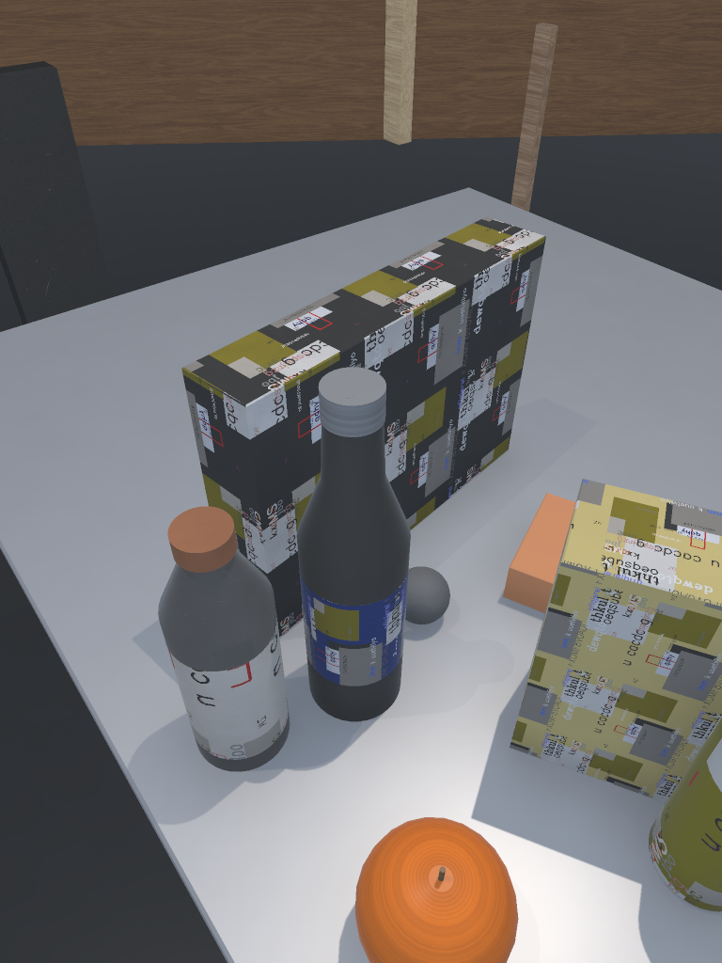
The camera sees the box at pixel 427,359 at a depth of 469 mm.
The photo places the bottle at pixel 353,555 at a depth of 351 mm.
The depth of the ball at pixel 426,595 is 477 mm.
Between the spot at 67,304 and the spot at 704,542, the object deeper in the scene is the spot at 67,304.
